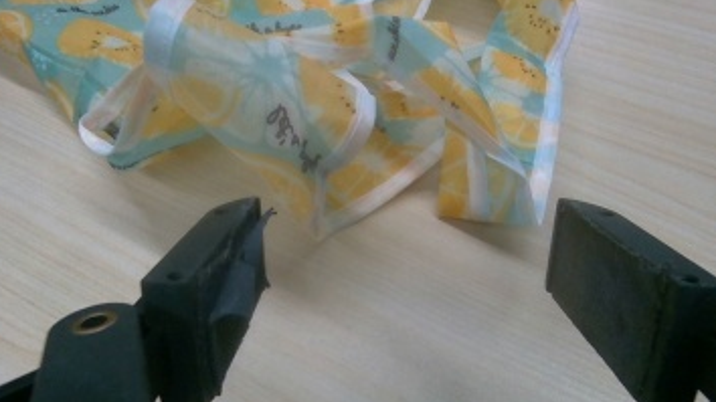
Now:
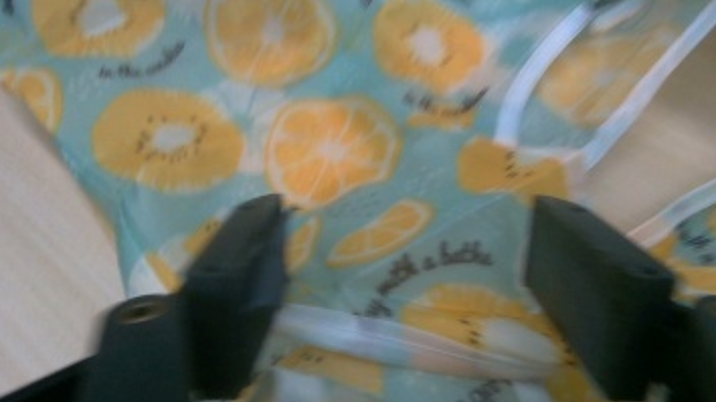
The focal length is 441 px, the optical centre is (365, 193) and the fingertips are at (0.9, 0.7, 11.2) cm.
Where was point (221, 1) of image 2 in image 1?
out of view
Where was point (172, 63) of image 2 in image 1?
[111, 13]
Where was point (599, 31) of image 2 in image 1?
out of view
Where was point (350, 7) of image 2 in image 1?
out of view
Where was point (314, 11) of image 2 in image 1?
out of view
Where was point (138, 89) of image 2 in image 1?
[87, 19]
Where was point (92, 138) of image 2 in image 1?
[57, 42]
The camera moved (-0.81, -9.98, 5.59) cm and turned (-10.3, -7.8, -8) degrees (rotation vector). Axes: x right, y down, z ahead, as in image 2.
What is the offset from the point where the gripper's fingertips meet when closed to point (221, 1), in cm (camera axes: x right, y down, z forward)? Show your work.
Match in image 1: out of view, so can't triangulate
Depth ≈ 16.9 cm
Right of the camera = (x - centre x) · depth / focal length = (221 - 365) · 16.9 / 441 = -5.5 cm
Down from the camera = (y - centre y) · depth / focal length = (1 - 193) · 16.9 / 441 = -7.4 cm
Offset = (right, down, depth) - fingertips = (-5.5, -7.4, 16.9) - (0.9, 0.7, 11.2) = (-6.4, -8.1, 5.7) cm
Between the fingers? no
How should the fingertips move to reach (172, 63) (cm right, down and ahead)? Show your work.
Match in image 1: (111, 13)
Lens distortion: small
With the camera's turn undone = (111, 13) rotated by (10.3, 7.8, 8) degrees = (198, -104)
Parallax in y = -104 - 63 = -167 px
Pixels from centre = -104 - 193 = -297 px
Depth = (focal length · move down - pixels from centre · move ahead) / parallax = (441 · (-9.98) - (-297) · 5.59) / (-167) = (-4401.18 - (-1660.23)) / (-167) = -2740.95 / (-167) = 16.4 cm
Right of the camera = (x - centre x) · depth / focal length = (172 - 365) · 16.4 / 441 = -7.2 cm
Down from the camera = (y - centre y) · depth / focal length = (63 - 193) · 16.4 / 441 = -4.8 cm
Offset = (right, down, depth) - fingertips = (-7.2, -4.8, 16.4) - (0.9, 0.7, 11.2) = (-8.1, -5.5, 5.2) cm
Between the fingers? no
